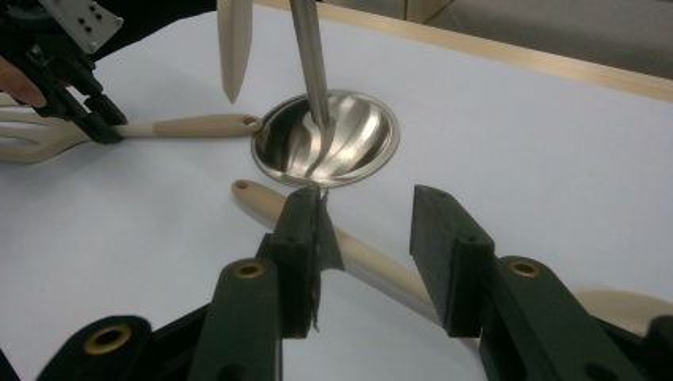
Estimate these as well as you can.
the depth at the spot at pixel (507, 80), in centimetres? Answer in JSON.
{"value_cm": 38.4}
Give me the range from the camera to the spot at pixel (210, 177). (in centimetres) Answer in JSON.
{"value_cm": 32.5}
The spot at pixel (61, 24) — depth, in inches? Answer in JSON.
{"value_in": 10.5}
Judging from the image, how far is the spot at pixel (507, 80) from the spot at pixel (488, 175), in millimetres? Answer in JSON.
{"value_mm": 153}
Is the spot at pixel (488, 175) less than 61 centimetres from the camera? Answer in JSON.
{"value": true}
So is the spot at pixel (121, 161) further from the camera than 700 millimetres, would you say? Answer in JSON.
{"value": false}
